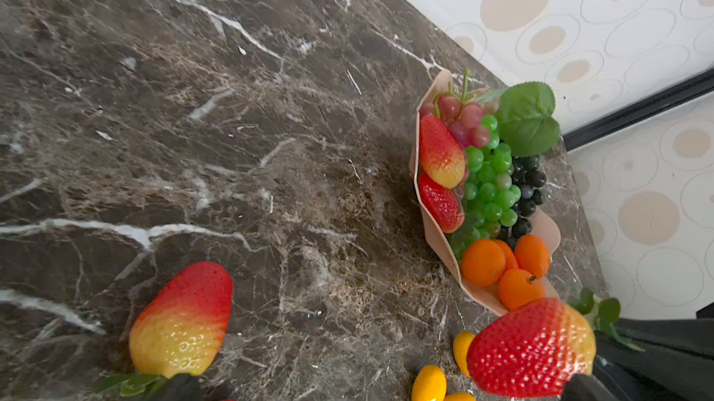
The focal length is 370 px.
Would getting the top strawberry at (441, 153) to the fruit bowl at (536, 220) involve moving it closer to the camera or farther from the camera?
farther

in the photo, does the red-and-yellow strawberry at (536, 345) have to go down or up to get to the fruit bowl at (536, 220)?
up

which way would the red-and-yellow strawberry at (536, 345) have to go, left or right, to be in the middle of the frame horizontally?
left

